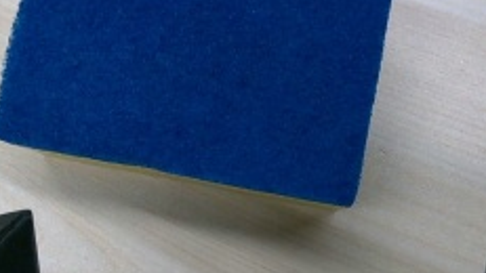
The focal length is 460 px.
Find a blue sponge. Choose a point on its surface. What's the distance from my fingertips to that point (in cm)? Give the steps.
Where the fingertips would meet: at (256, 223), depth ≈ 11.2 cm
Blue sponge: at (196, 64), depth ≈ 13.3 cm
Forward = object depth − fingertip depth = 13.3 − 11.2 = 2.1 cm
Right of the fingertips ≈ -1.6 cm
Down from the fingertips ≈ -4.5 cm
Distance = √(forward² + right² + down²) = √(2.1² + (-1.6)² + (-4.5)²) = 5.2 cm
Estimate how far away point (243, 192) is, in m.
0.161
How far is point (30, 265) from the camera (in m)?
0.087
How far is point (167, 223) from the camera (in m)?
0.164
